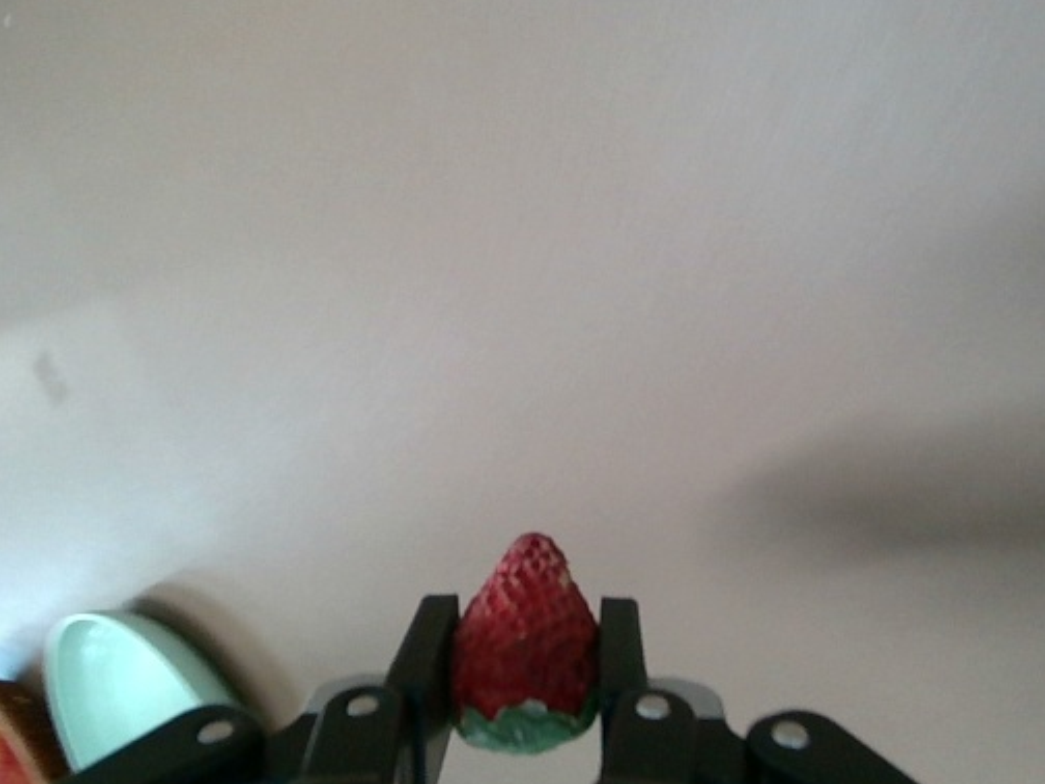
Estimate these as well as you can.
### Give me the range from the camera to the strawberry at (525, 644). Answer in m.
The camera is 0.134 m from the strawberry at (525, 644).

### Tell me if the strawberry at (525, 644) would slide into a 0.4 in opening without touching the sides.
No.

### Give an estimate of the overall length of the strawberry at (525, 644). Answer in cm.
3.6 cm, roughly.

